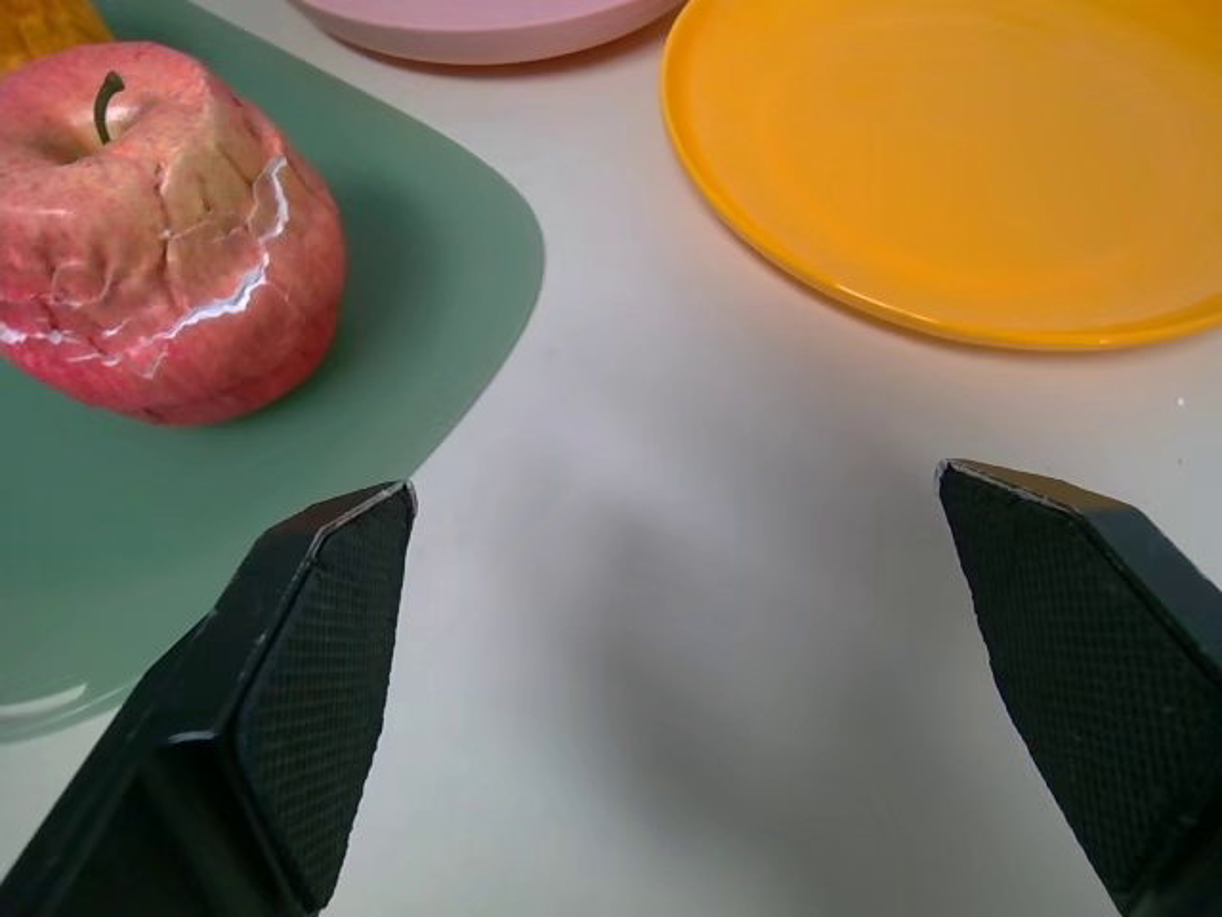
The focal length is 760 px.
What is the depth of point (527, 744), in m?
0.15
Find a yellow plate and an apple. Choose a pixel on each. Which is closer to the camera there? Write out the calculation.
Yellow plate: pixel (978, 170), depth ≈ 23.0 cm
Apple: pixel (172, 239), depth ≈ 14.2 cm
Compare the depths: 14.2 < 23.0
Closer to the camera: apple
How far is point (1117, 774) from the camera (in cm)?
6.7
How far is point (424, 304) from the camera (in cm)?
21.2
